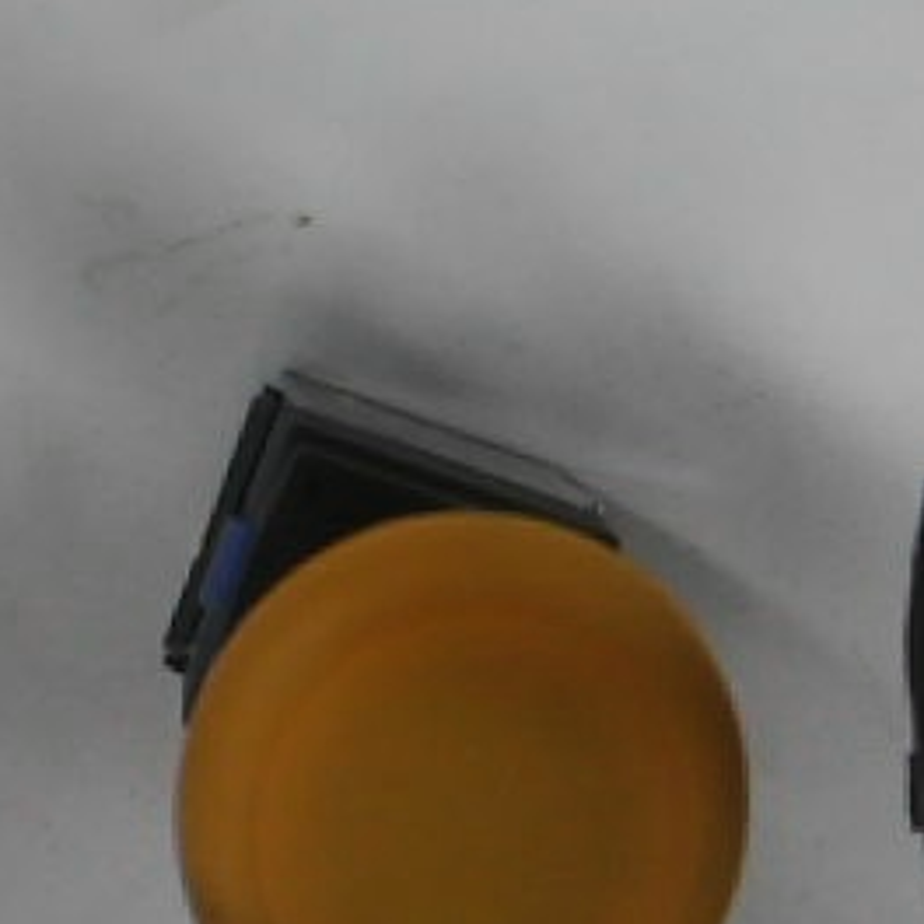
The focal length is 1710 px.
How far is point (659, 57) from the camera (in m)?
0.188
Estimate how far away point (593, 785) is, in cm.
11.5
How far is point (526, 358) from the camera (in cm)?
18.8
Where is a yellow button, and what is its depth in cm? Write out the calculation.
Location: (460, 792)
Edges: (180, 803), (747, 803)
Size in the image = 747 - 180 = 567 px
True size ~ 3.9 cm
Distance from the camera = focal length * true size / size in the image = 1710 * 3.9 / 567 = 11.8 cm
